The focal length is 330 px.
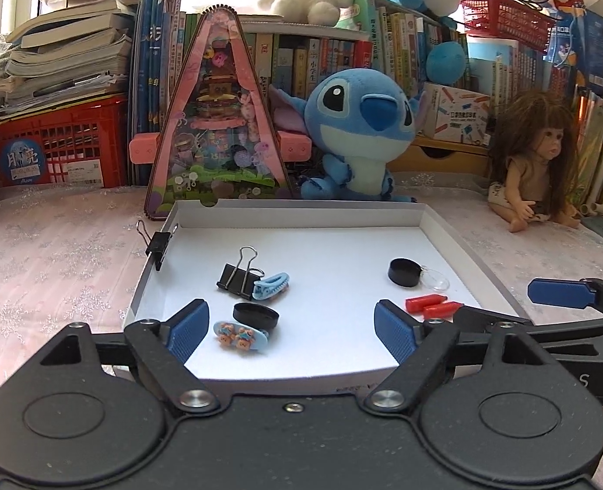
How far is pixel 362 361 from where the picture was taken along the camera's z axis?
0.726ft

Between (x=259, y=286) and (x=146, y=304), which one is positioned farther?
(x=259, y=286)

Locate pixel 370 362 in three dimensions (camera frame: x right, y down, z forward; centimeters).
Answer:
(5.0, 8.5, 22.1)

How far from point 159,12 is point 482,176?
0.598 metres

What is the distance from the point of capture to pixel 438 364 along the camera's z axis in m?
0.075

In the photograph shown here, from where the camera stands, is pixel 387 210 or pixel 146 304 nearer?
pixel 146 304

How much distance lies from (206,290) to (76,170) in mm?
318

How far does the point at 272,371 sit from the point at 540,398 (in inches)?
7.09

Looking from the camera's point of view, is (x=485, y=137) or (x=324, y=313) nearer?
(x=324, y=313)

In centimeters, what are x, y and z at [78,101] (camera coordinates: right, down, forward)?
(-29.9, -18.7, 32.9)

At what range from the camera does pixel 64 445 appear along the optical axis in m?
0.038

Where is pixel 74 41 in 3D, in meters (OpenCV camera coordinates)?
(-0.303, -0.267, 0.291)

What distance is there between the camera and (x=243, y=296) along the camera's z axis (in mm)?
262

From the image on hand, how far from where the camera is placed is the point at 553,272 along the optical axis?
0.336 metres

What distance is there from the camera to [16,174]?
370 millimetres

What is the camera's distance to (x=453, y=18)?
508mm

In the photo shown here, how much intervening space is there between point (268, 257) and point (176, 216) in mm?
112

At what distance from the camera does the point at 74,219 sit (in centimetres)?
33.6

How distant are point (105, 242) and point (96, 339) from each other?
0.267 meters

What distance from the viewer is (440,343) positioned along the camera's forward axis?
8.5 cm

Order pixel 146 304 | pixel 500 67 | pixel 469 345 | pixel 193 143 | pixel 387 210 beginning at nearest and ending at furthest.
1. pixel 469 345
2. pixel 146 304
3. pixel 193 143
4. pixel 387 210
5. pixel 500 67

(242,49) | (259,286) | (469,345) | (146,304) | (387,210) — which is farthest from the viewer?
(387,210)

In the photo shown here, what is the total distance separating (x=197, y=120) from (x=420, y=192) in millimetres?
341
